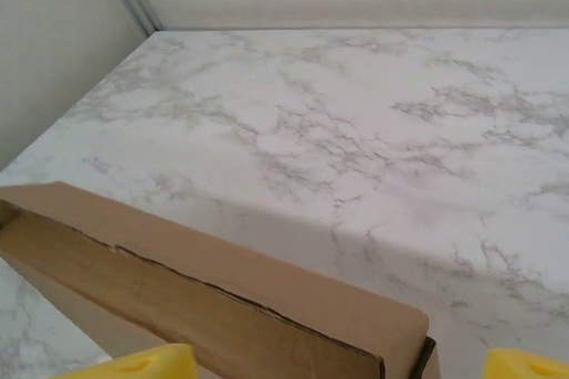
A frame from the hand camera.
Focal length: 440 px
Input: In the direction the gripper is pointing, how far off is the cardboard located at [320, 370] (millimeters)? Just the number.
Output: 44
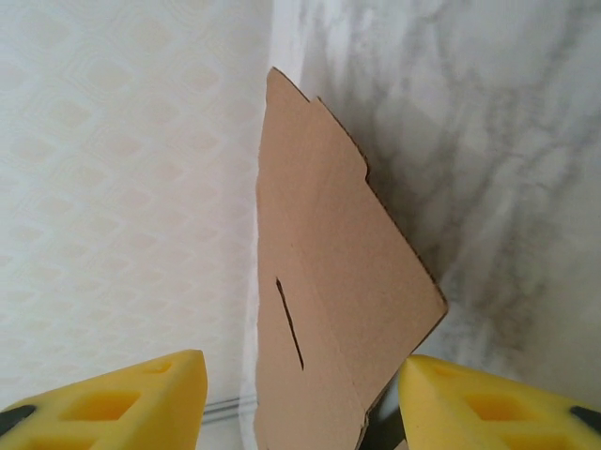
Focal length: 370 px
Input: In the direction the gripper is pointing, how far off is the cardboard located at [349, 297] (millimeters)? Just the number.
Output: 32
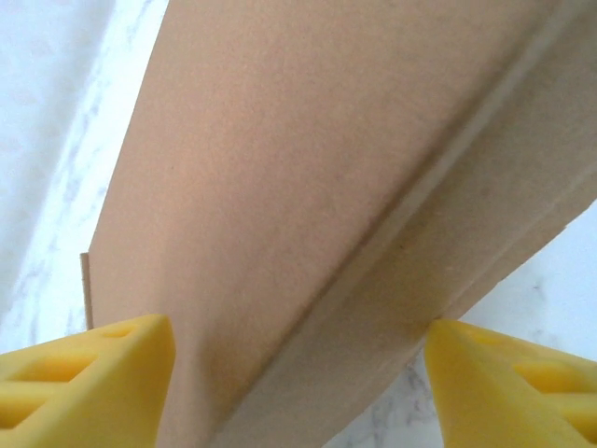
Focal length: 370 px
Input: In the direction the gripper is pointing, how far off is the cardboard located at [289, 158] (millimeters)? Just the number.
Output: 5
